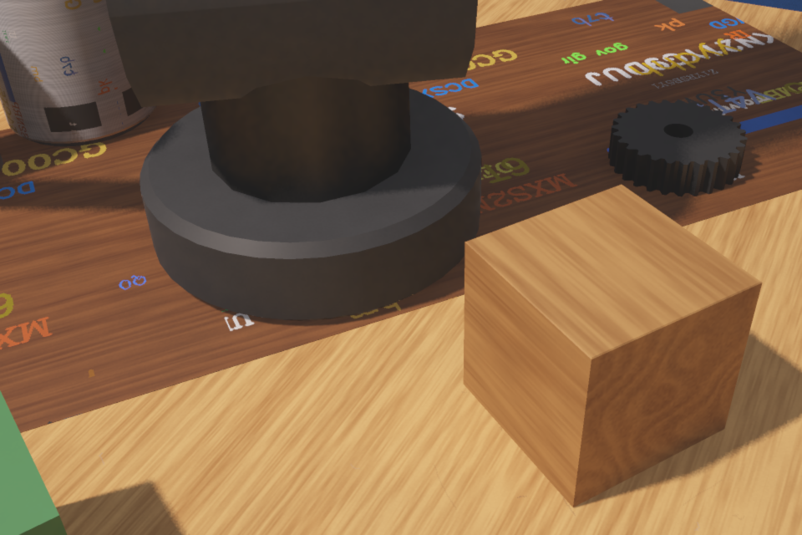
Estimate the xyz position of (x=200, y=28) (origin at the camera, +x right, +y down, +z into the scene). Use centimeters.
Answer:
(-6.0, -7.2, 28.2)

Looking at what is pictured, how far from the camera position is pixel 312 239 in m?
0.319

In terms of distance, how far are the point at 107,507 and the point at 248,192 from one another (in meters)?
0.122

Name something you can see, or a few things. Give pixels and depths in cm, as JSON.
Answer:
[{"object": "cube", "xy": [603, 338], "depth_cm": 24.0}]

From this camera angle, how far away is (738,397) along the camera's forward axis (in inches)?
11.92

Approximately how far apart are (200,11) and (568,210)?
0.125m

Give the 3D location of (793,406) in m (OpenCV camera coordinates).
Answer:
(0.125, 0.044, 0.299)

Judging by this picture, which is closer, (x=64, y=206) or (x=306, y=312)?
(x=306, y=312)

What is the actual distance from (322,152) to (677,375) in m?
0.141

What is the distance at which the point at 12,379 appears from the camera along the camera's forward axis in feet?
1.051

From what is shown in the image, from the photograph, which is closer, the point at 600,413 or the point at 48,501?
the point at 48,501

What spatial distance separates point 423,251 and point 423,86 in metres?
0.172

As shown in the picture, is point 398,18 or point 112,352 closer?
point 398,18

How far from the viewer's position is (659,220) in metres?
0.281

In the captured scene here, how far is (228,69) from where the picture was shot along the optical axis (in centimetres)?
29.5

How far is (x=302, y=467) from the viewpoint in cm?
28.6

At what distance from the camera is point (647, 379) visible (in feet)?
0.831

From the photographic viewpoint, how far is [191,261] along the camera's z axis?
335mm
